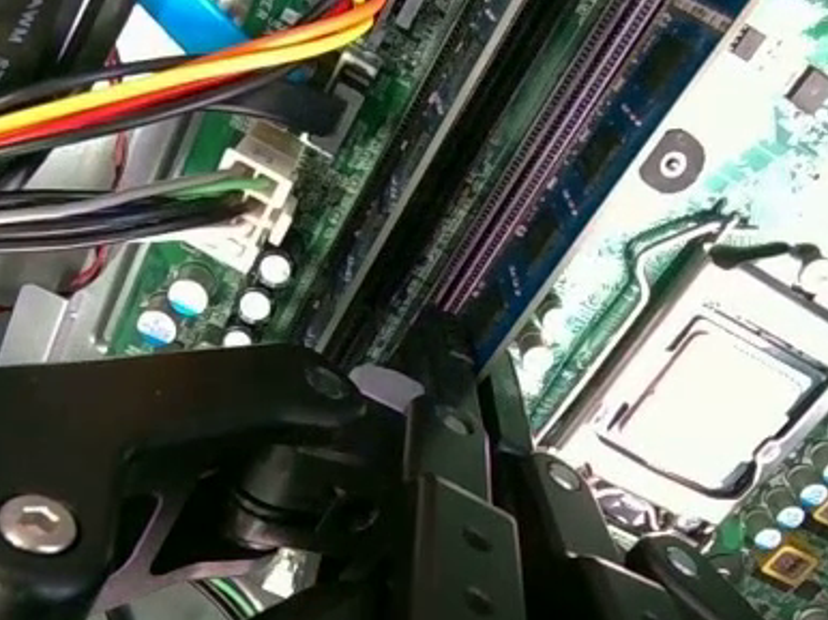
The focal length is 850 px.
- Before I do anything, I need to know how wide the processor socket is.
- 2.2 inches
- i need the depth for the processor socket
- 6.9 inches
